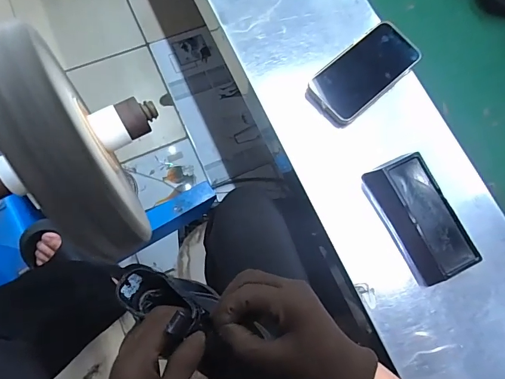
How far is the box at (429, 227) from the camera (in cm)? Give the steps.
Opposite edges: (384, 163), (453, 276)
True span ≈ 16.2 cm
Span in the image = sqrt((453 - 384)^2 + (276 - 163)^2) = 132 px
Focal length ≈ 380 px
Distance from the camera = focal length * true span / span in the image = 380 * 16.2 / 132 = 46.6 cm
